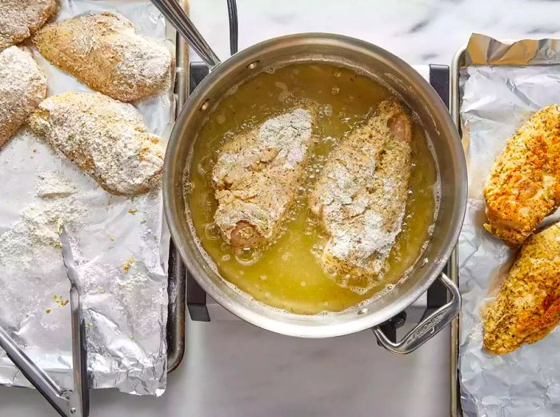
**Question:** Tell me how long the seasoned chicken breast @ 366,194 is, end to end. (in inches)
**Answer:** 7.0

**Question:** What would you say the width of the pot rim @ 314,321 is in inches?
**Answer:** 11.3

**Question:** How wide should I open the fingers to get around the seasoned chicken breast @ 366,194 in inches?
**Answer:** 3.5

